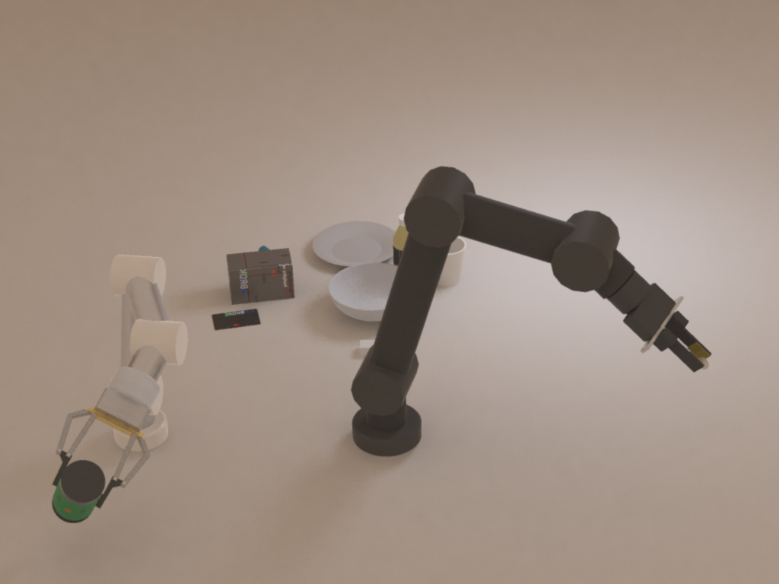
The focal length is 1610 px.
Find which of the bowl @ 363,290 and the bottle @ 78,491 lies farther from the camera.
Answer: The bowl.
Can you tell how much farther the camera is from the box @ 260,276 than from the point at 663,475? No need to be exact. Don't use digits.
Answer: Forty-three centimetres.
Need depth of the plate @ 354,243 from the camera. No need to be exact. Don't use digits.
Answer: Three hundred twenty centimetres.
